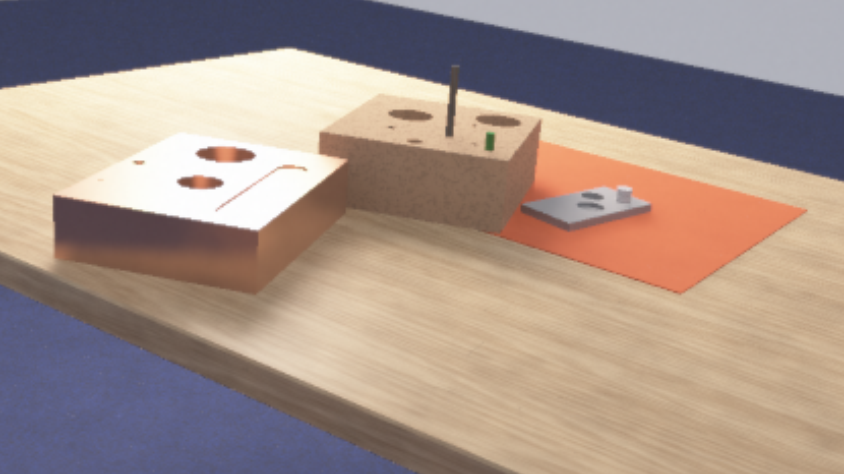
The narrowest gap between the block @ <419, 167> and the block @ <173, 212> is 1.0 centimetres.
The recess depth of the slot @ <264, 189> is 0.3 centimetres.
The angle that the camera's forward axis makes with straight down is 70°.
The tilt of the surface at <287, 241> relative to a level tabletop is 90°.
